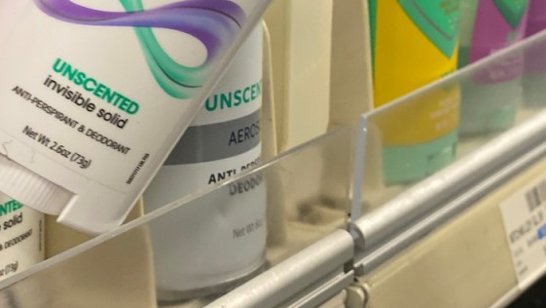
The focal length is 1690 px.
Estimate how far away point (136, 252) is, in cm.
40.6
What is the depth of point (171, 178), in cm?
43.4
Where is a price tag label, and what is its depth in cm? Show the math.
Location: (534, 229)
Edges: (531, 283), (539, 177)
Size in pixels = √((539 - 531)² + (283 - 177)²) = 106 px
True size ≈ 3.4 cm
Depth = focal length × true size / size in pixels = 1690 × 3.4 / 106 = 54.2 cm
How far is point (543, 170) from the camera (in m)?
0.565
